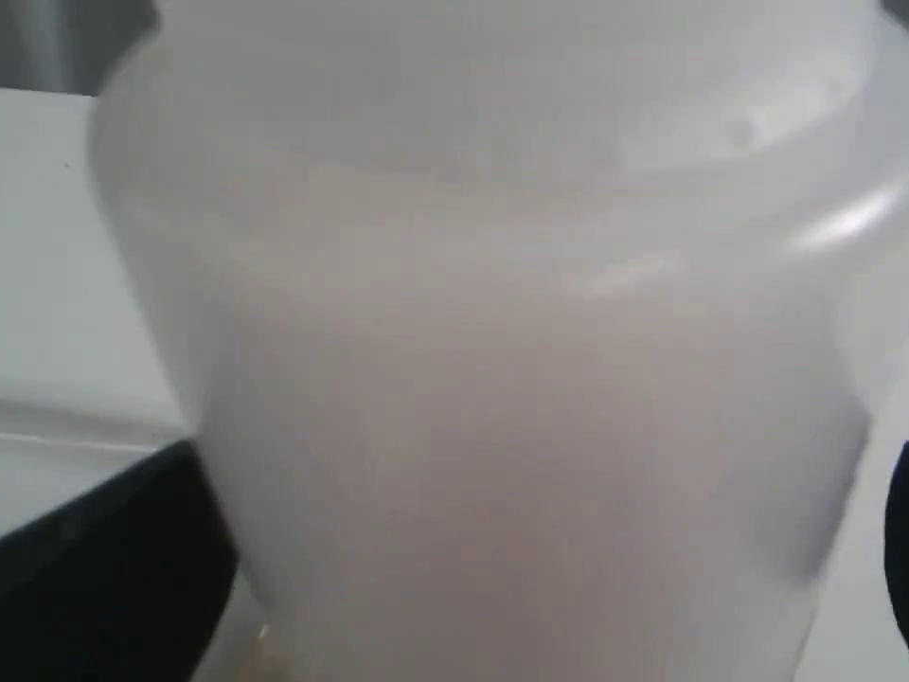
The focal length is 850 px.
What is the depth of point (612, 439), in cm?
22.1
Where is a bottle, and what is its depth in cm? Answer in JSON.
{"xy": [532, 379], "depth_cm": 22.9}
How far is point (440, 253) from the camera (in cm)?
25.7
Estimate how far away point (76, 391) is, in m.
0.229
